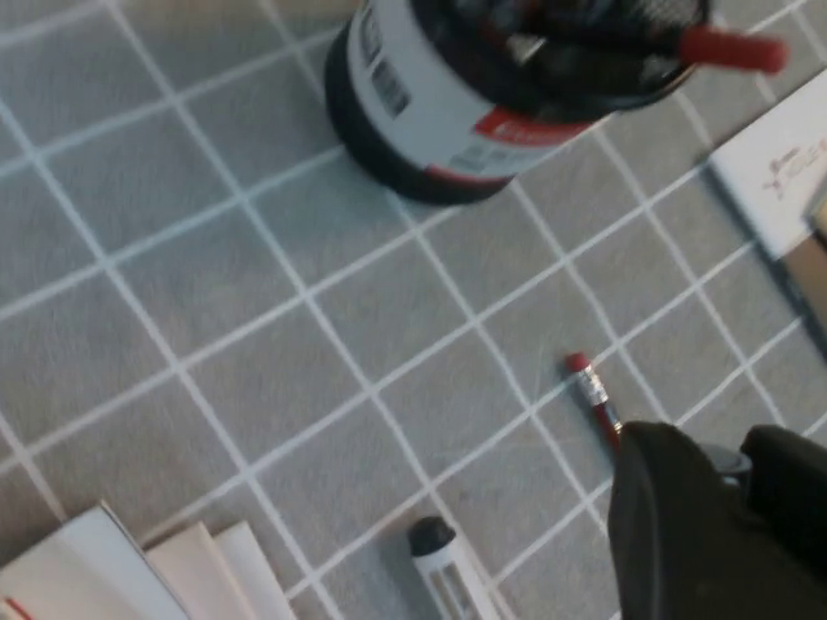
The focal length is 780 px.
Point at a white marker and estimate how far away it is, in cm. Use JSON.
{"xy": [446, 568], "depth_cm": 24.1}
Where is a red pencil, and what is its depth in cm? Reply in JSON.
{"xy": [595, 394], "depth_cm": 28.2}
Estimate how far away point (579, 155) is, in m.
0.30
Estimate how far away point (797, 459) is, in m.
0.10
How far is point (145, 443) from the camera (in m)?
0.23
